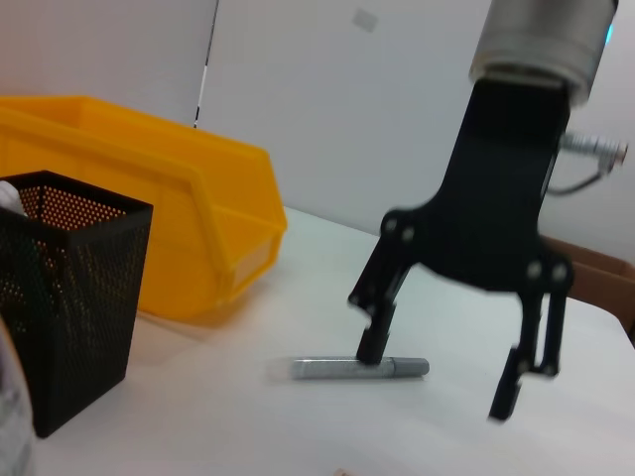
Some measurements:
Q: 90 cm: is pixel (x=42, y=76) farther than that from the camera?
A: No.
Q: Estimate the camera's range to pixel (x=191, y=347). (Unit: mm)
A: 413
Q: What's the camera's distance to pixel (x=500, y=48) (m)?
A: 0.264
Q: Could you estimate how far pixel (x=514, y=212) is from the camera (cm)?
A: 27.2
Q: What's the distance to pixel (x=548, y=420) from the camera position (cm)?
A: 43.9
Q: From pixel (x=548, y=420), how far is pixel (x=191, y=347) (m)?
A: 0.259
